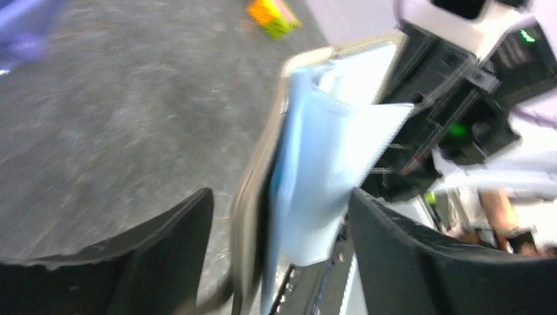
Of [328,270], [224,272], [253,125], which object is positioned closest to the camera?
[224,272]

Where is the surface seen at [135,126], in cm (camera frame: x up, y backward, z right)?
(2.8, -24.8, -12.9)

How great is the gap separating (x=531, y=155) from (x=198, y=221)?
40.3cm

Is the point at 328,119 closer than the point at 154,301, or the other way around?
the point at 154,301

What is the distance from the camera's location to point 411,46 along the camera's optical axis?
0.651 feet

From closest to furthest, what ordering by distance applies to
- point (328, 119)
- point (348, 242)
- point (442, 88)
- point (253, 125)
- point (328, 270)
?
point (328, 119), point (442, 88), point (253, 125), point (328, 270), point (348, 242)

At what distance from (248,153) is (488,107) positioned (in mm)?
252

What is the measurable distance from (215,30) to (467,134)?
316 mm

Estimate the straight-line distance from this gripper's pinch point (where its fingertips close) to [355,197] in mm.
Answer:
40

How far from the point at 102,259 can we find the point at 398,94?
0.193 m

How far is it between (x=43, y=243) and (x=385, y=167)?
247 millimetres

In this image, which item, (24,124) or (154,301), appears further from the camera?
(24,124)

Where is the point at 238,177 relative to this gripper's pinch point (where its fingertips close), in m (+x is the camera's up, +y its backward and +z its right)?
(-0.003, -0.177, -0.049)

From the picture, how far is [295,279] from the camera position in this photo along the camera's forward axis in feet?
1.155

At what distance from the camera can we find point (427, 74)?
0.631ft

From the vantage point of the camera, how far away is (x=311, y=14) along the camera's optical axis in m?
0.612

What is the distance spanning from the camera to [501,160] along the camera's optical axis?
1.243 feet

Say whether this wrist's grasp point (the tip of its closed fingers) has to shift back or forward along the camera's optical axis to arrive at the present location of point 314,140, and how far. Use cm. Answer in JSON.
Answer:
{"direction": "back", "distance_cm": 3.8}

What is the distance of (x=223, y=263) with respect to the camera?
280 millimetres

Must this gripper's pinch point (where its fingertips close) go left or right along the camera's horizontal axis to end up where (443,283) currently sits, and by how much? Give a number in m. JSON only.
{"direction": "right", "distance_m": 0.036}

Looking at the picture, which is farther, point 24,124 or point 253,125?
point 253,125

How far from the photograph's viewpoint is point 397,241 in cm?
8.4

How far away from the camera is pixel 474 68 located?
197 mm

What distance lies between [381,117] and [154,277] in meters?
0.093

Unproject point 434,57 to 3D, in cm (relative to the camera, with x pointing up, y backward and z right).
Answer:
(6.9, -19.3, 10.4)

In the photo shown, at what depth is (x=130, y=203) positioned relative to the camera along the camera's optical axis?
0.229 m

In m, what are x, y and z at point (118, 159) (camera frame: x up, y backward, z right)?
(-0.001, -0.230, -0.134)
